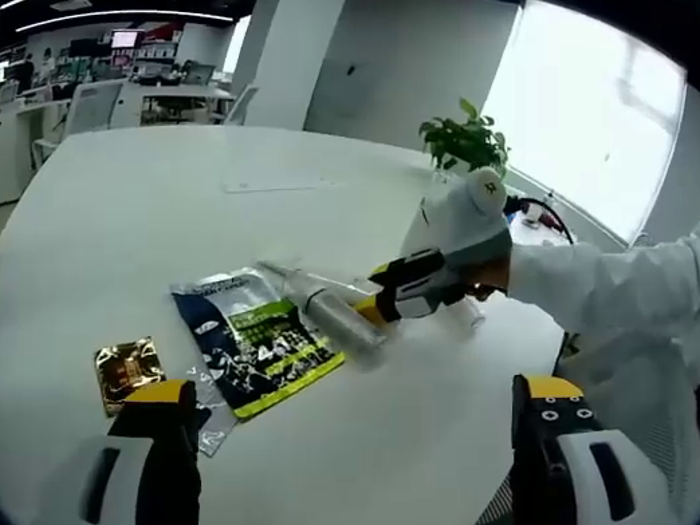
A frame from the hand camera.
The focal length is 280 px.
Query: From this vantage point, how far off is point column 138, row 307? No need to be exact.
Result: 22 cm
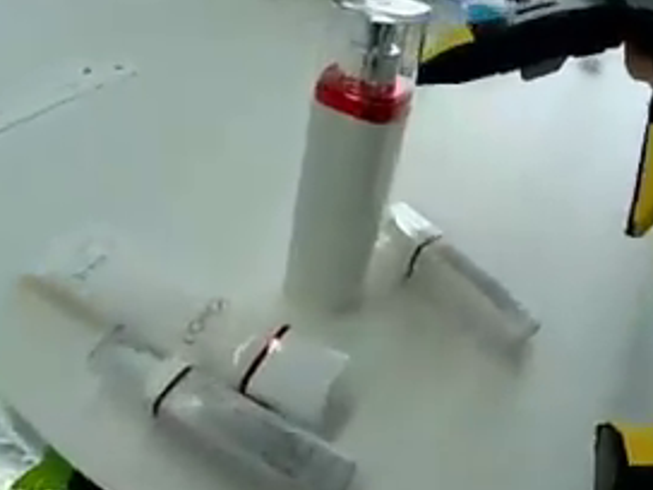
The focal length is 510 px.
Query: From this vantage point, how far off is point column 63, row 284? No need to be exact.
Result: 26 cm
